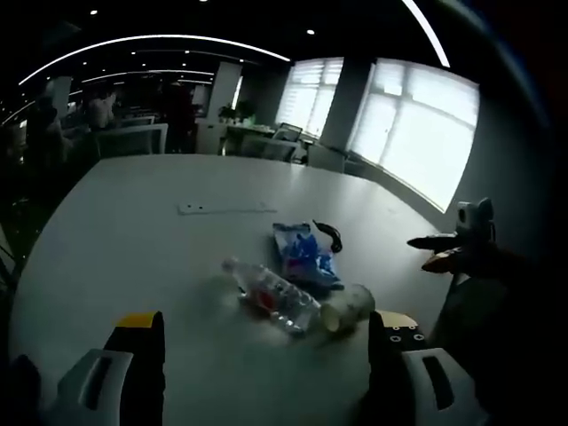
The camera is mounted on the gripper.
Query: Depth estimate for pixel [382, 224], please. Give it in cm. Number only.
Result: 65.1
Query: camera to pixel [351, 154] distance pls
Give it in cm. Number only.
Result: 263.8
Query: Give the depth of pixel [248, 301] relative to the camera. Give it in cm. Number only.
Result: 29.8
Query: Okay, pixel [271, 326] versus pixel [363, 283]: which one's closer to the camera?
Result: pixel [271, 326]
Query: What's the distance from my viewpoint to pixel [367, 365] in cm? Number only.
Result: 22.4
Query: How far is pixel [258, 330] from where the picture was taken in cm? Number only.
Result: 25.8
